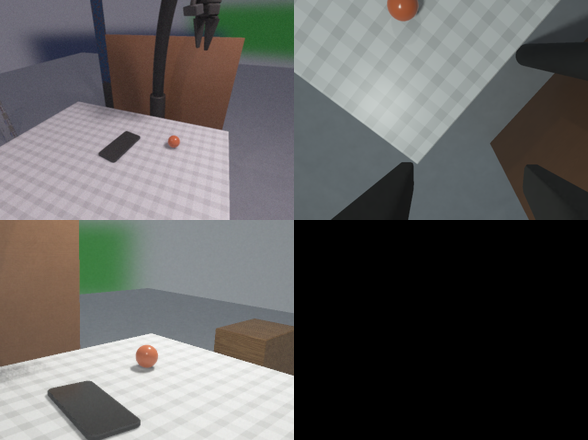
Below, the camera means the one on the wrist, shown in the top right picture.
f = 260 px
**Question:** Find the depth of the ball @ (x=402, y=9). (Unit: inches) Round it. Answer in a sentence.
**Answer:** The ball @ (x=402, y=9) appears at a camera distance of 14 in.

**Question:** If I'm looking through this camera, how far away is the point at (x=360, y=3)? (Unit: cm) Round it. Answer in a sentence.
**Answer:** The point at (x=360, y=3) appears at a camera distance of 38 cm.

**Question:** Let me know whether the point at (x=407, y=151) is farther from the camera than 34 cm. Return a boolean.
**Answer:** True

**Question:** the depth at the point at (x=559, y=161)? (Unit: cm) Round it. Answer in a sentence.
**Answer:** The point at (x=559, y=161) appears at a camera distance of 70 cm.

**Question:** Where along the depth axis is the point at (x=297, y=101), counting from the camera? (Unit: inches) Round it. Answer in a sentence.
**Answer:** From the lens, the point at (x=297, y=101) is about 44 in away.

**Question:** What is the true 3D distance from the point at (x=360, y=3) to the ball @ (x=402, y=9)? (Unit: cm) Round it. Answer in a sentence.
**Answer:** The actual distance between the point at (x=360, y=3) and the ball @ (x=402, y=9) is close to 8 cm.

